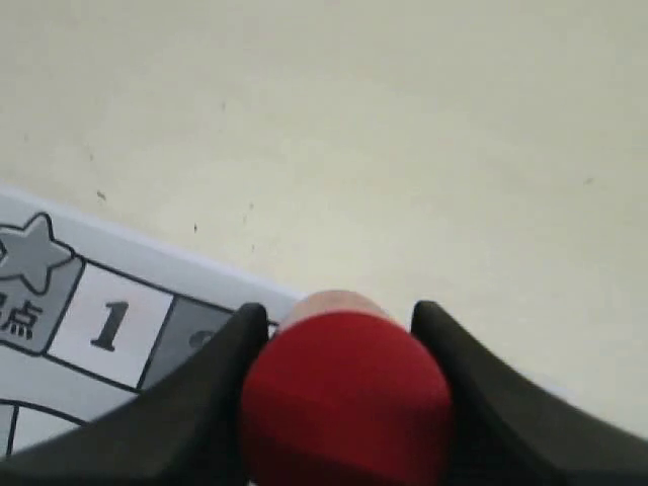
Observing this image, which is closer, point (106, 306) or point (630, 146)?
point (106, 306)

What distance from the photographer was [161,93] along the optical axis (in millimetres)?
264

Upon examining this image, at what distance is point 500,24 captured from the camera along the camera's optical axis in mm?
275

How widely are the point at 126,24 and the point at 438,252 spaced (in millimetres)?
205

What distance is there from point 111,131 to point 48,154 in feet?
0.110

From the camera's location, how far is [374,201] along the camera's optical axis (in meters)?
0.255

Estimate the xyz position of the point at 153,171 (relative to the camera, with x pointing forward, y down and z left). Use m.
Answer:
(0.255, -0.027, 0.086)

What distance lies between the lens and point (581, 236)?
0.253 metres

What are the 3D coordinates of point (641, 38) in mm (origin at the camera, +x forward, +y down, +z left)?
(275, -101, -174)

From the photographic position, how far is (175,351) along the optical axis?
23.8 cm

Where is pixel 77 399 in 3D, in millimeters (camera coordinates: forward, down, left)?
(233, 81, 113)

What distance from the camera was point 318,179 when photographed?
0.256 meters

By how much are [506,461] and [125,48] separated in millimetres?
273

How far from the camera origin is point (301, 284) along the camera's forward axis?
9.67 inches

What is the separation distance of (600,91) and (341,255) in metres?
0.165

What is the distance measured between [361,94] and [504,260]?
113 millimetres

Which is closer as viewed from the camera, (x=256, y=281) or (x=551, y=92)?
(x=256, y=281)

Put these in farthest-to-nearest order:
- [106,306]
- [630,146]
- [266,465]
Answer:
[630,146] → [106,306] → [266,465]

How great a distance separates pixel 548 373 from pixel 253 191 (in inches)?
6.61

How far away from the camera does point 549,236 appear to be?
0.253m

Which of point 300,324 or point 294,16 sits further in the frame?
point 294,16

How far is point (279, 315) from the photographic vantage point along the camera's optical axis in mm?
242

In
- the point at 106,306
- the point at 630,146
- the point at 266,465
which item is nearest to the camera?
the point at 266,465
